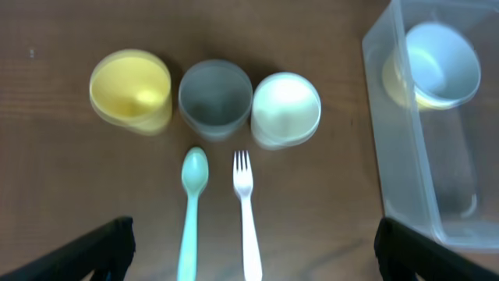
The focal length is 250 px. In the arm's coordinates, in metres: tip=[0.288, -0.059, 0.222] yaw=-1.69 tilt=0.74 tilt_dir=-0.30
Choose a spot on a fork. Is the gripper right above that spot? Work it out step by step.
Fork: pixel (243, 176)
Going straight down, the gripper lands at: (219, 217)
Error right in the image ≈ 0.028 m
Error up in the image ≈ 0.052 m
Image right, in the arm's axes = (cos(yaw), sin(yaw)) = (cos(-1.69), sin(-1.69)) = (-0.119, -0.993)
Image up, in the arm's axes = (-sin(yaw), cos(yaw)) = (0.993, -0.119)
Move = error right * image right + error up * image up = 0.028 * (-0.119, -0.993) + 0.052 * (0.993, -0.119) = (0.048, -0.034) m
Target = tip + move = (0.288, -0.059) + (0.048, -0.034) = (0.336, -0.093) m
Length of the move = sqrt(0.048^2 + (-0.034)^2) = 0.059 m
Lined up (within 0.02 m)? 0.059 >= 0.02, so no
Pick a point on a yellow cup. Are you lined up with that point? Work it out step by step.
Yellow cup: pixel (130, 80)
Going straight down, the gripper lands at: (219, 217)
Error right in the image ≈ -0.115 m
Error up in the image ≈ 0.155 m
Image right, in the arm's axes = (cos(yaw), sin(yaw)) = (cos(-1.69), sin(-1.69)) = (-0.119, -0.993)
Image up, in the arm's axes = (-sin(yaw), cos(yaw)) = (0.993, -0.119)
Move = error right * image right + error up * image up = -0.115 * (-0.119, -0.993) + 0.155 * (0.993, -0.119) = (0.168, 0.096) m
Target = tip + move = (0.288, -0.059) + (0.168, 0.096) = (0.456, 0.037) m
Length of the move = sqrt(0.168^2 + 0.096^2) = 0.193 m
Lined up (within 0.02 m)? 0.193 >= 0.02, so no
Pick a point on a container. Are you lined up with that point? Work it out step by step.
Container: pixel (437, 147)
Going straight down, the gripper lands at: (219, 217)
Error right in the image ≈ 0.332 m
Error up in the image ≈ 0.105 m
Image right, in the arm's axes = (cos(yaw), sin(yaw)) = (cos(-1.69), sin(-1.69)) = (-0.119, -0.993)
Image up, in the arm's axes = (-sin(yaw), cos(yaw)) = (0.993, -0.119)
Move = error right * image right + error up * image up = 0.332 * (-0.119, -0.993) + 0.105 * (0.993, -0.119) = (0.065, -0.342) m
Target = tip + move = (0.288, -0.059) + (0.065, -0.342) = (0.353, -0.401) m
Length of the move = sqrt(0.065^2 + (-0.342)^2) = 0.348 m
Lined up (within 0.02 m)? 0.348 >= 0.02, so no
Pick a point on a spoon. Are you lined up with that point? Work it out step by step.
Spoon: pixel (195, 168)
Going straight down, the gripper lands at: (219, 217)
Error right in the image ≈ -0.034 m
Error up in the image ≈ 0.058 m
Image right, in the arm's axes = (cos(yaw), sin(yaw)) = (cos(-1.69), sin(-1.69)) = (-0.119, -0.993)
Image up, in the arm's axes = (-sin(yaw), cos(yaw)) = (0.993, -0.119)
Move = error right * image right + error up * image up = -0.034 * (-0.119, -0.993) + 0.058 * (0.993, -0.119) = (0.062, 0.027) m
Target = tip + move = (0.288, -0.059) + (0.062, 0.027) = (0.350, -0.032) m
Length of the move = sqrt(0.062^2 + 0.027^2) = 0.068 m
Lined up (within 0.02 m)? 0.068 >= 0.02, so no
